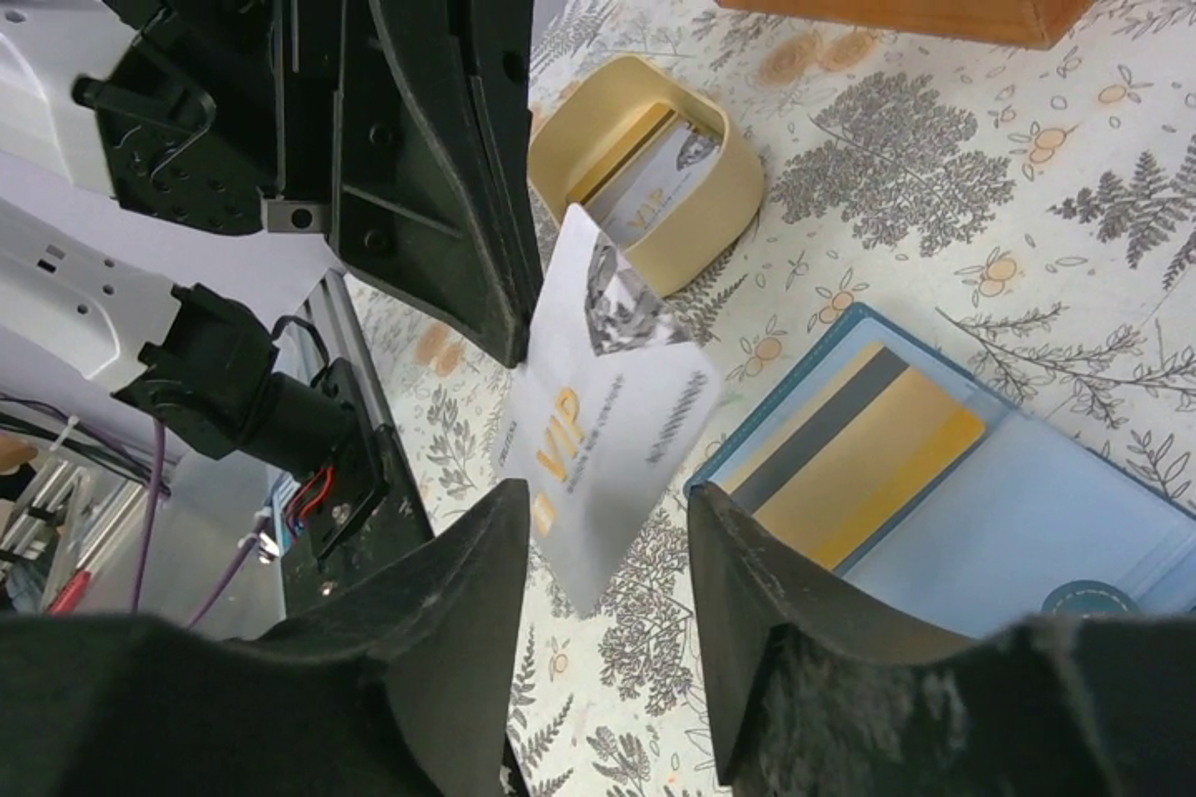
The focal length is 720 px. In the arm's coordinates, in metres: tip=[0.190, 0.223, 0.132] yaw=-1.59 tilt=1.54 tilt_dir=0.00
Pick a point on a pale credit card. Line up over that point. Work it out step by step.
Pale credit card: at (617, 386)
Spot straight below the gripper: (607, 495)
Gap right in the picture: about 0.014 m
Gap up in the picture: about 0.012 m
Picture right, in the arm's axes = (cos(yaw), sin(yaw)) = (cos(-1.59), sin(-1.59)) = (-0.019, -1.000)
Picture up, in the arm's axes = (-sin(yaw), cos(yaw)) = (1.000, -0.019)
Move = gap right * picture right + gap up * picture up = 0.014 * (-0.019, -1.000) + 0.012 * (1.000, -0.019) = (0.012, -0.014) m
Goal = tip + move = (0.190, 0.223) + (0.012, -0.014) = (0.202, 0.209) m
Distance to move = sqrt(0.012^2 + (-0.014)^2) = 0.018 m
Already lined up (within 0.02 m)? 0.018 < 0.02, so yes
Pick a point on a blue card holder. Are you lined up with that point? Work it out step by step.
Blue card holder: at (1193, 572)
Spot straight below the gripper: (607, 495)
Gap right in the picture: about 0.089 m
Gap up in the picture: about -0.001 m
Picture right, in the arm's axes = (cos(yaw), sin(yaw)) = (cos(-1.59), sin(-1.59)) = (-0.019, -1.000)
Picture up, in the arm's axes = (-sin(yaw), cos(yaw)) = (1.000, -0.019)
Move = gap right * picture right + gap up * picture up = 0.089 * (-0.019, -1.000) + (-0.001) * (1.000, -0.019) = (-0.003, -0.089) m
Goal = tip + move = (0.190, 0.223) + (-0.003, -0.089) = (0.187, 0.134) m
Distance to move = sqrt((-0.003)^2 + (-0.089)^2) = 0.089 m
Lined up (within 0.02 m)? 0.089 >= 0.02, so no
